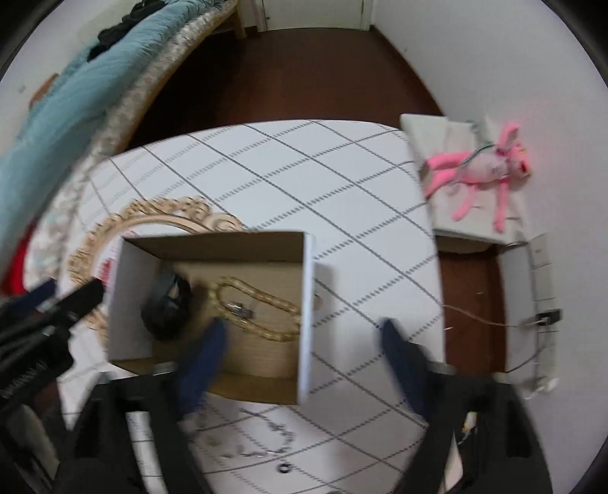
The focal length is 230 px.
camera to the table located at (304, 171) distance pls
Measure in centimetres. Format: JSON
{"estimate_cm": 26.1}
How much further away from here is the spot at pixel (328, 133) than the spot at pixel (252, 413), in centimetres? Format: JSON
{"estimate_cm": 8.6}
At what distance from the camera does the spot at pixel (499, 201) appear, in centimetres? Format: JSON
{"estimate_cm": 46.5}
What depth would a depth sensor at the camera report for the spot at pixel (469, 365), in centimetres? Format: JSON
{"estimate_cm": 56.3}
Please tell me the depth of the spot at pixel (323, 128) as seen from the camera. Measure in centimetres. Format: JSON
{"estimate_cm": 28.0}
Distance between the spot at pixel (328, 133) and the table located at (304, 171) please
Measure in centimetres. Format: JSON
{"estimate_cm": 7.2}
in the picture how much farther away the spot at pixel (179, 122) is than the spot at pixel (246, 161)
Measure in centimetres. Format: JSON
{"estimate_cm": 63.8}
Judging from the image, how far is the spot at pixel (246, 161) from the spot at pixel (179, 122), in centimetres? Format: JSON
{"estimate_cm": 100.0}
